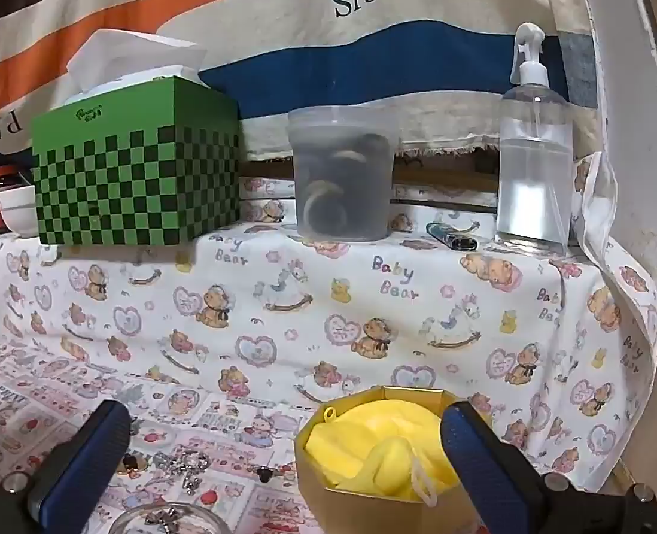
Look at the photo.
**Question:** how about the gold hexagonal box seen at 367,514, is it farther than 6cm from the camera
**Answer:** Yes

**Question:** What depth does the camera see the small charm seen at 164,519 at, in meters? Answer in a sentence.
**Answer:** The camera sees the small charm seen at 164,519 at a depth of 0.157m.

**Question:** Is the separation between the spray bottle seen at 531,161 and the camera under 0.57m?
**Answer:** Yes

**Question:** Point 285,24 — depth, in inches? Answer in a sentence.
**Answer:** Point 285,24 appears at a camera distance of 11.7in.

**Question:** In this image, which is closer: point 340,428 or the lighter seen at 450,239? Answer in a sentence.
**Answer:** Comparing how far point 340,428 and the lighter seen at 450,239 are from the camera, the nearer is point 340,428.

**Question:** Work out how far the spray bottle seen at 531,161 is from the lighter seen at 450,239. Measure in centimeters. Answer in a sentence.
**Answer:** The vector from the spray bottle seen at 531,161 to the lighter seen at 450,239 has a length of 10.5cm.

